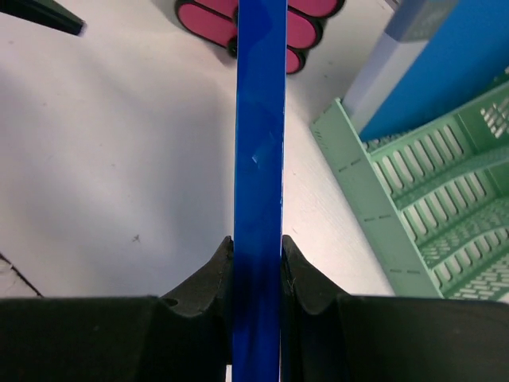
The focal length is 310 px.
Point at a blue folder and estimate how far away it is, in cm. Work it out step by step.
Pixel: (259, 119)
Edge pixels: (234, 190), (282, 191)
Span in the image = sqrt((282 - 234)^2 + (191 - 190)^2) = 48 px
Physical span ≈ 1.8 cm
Depth = focal length * physical span / span in the image = 310 * 1.8 / 48 = 11.6 cm
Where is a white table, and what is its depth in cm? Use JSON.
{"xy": [119, 158], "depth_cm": 39.9}
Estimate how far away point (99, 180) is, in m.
0.39
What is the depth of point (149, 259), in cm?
38.4
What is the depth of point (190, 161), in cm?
41.8
